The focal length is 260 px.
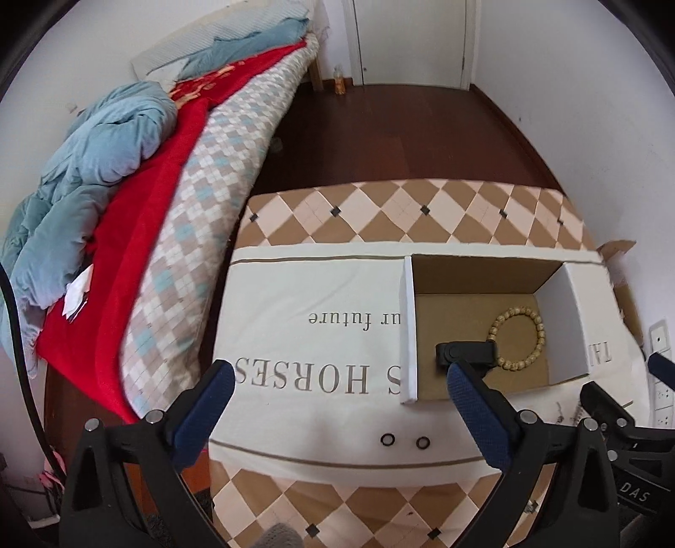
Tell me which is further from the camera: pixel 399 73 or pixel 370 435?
pixel 399 73

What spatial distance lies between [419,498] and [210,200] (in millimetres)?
507

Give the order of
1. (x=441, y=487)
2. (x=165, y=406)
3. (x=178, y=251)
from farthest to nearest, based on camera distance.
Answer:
(x=178, y=251) > (x=165, y=406) > (x=441, y=487)

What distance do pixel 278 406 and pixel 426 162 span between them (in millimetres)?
1138

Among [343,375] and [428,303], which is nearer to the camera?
[343,375]

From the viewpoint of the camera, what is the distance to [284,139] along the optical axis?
1240 mm

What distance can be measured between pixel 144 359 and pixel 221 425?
13.9cm

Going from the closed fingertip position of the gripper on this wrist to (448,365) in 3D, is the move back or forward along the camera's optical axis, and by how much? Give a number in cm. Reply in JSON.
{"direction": "forward", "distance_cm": 5.7}

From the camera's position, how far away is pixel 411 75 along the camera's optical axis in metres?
1.432

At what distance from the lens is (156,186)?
360mm

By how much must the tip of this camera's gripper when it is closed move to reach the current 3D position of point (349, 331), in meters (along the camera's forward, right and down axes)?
(0.131, 0.010, 0.012)

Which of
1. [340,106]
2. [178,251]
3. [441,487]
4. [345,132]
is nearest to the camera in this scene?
[441,487]

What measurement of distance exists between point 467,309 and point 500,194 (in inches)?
8.26

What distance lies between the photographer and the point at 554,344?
20.2 centimetres

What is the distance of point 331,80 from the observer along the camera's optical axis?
150.7cm

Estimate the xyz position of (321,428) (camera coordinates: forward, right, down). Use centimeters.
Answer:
(22.1, -1.7, 13.6)

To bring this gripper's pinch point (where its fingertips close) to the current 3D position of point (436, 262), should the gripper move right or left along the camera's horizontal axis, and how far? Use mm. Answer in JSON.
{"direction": "right", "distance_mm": 87}

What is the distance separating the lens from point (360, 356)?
0.248 m

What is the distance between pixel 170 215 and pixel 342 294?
1.061 ft

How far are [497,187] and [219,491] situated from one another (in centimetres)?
55.6

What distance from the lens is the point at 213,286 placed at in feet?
1.217

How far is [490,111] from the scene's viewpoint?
4.165 feet

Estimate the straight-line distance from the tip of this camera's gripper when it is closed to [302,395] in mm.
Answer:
135

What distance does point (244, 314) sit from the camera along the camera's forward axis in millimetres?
286

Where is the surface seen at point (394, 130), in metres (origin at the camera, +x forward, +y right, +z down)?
(1.172, 0.292, -0.821)

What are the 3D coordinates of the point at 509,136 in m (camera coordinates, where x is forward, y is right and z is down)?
(1.120, 1.029, -0.906)

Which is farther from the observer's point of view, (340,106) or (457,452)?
(340,106)
